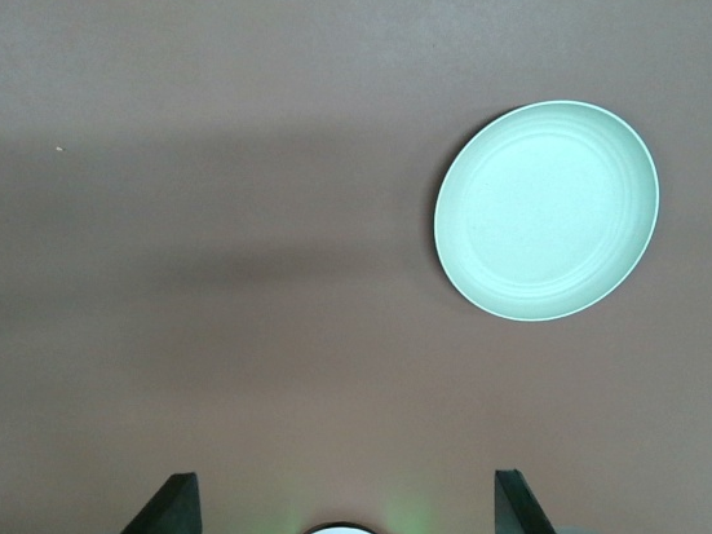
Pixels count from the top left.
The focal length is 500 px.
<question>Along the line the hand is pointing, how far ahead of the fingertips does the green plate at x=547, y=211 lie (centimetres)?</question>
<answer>36.0</answer>
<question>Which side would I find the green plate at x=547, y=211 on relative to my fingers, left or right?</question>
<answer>right</answer>
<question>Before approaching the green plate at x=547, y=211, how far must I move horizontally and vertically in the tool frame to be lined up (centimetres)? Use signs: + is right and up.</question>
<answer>[18.5, 10.7]</answer>
